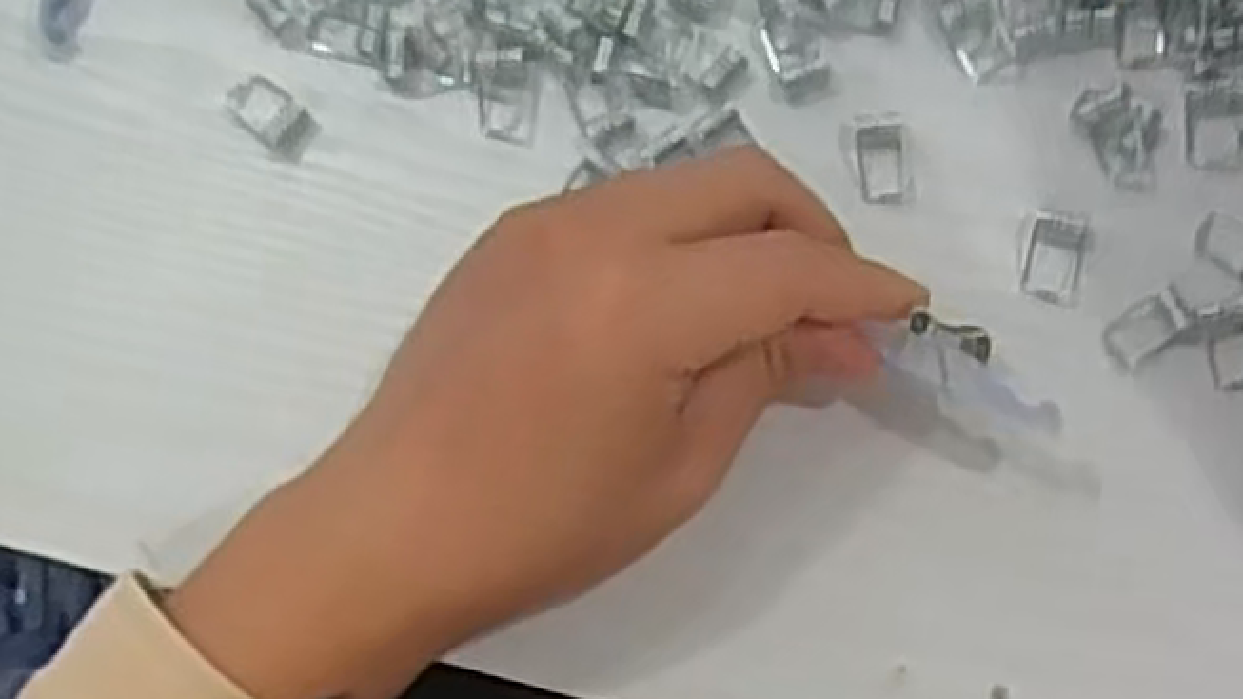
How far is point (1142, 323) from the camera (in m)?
0.392
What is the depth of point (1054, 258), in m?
0.396
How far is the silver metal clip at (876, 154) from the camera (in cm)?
40.4
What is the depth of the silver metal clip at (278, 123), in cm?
40.3
